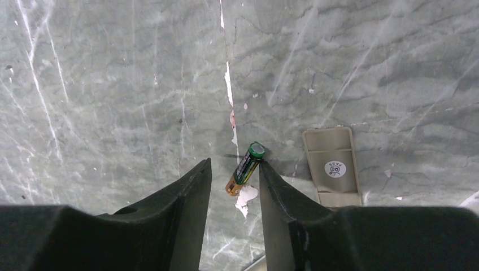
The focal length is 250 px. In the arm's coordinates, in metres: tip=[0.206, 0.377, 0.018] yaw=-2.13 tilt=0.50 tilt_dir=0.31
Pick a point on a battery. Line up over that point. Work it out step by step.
Battery: pixel (252, 159)
Spot straight below the gripper: (238, 159)
Error right in the image ≈ 0.010 m
Error up in the image ≈ 0.005 m
Image right, in the arm's axes = (cos(yaw), sin(yaw)) = (cos(-2.13), sin(-2.13)) = (-0.531, -0.848)
Image up, in the arm's axes = (-sin(yaw), cos(yaw)) = (0.848, -0.531)
Move = error right × image right + error up × image up = 0.010 × (-0.531, -0.848) + 0.005 × (0.848, -0.531) = (-0.001, -0.011) m
Target = tip + move = (0.206, 0.377) + (-0.001, -0.011) = (0.205, 0.366) m
Distance to move = √((-0.001)² + (-0.011)²) = 0.011 m
Lined up before the move (within 0.02 m)? 0.011 < 0.02, so yes
